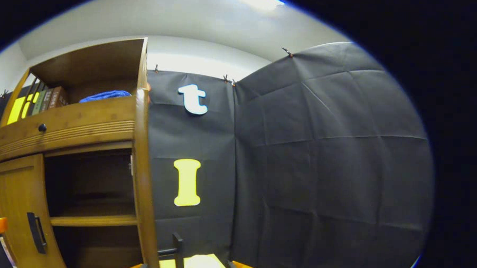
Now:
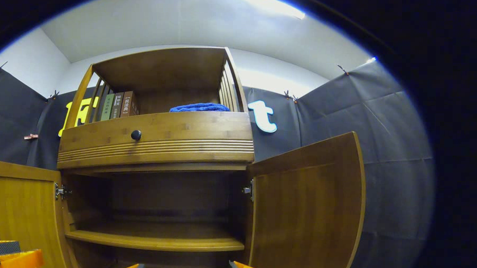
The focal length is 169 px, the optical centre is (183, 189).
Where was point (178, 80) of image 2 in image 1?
[103, 71]
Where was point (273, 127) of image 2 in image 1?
[203, 109]
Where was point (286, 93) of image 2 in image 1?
[224, 77]
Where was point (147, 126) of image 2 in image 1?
[52, 118]
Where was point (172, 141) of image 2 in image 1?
[68, 129]
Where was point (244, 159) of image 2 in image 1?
[126, 137]
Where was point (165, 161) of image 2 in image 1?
[61, 147]
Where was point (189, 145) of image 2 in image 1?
[81, 130]
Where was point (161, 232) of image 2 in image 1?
[75, 213]
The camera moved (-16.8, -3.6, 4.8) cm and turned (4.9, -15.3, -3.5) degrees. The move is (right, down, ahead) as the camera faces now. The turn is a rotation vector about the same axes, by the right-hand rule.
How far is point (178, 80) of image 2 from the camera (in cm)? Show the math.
Same point in image 1: (103, 71)
Lens distortion: too large to triangulate
Depth ~ 70.2 cm
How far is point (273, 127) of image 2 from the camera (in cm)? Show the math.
Same point in image 1: (203, 109)
Lens distortion: too large to triangulate
Depth ~ 99.4 cm
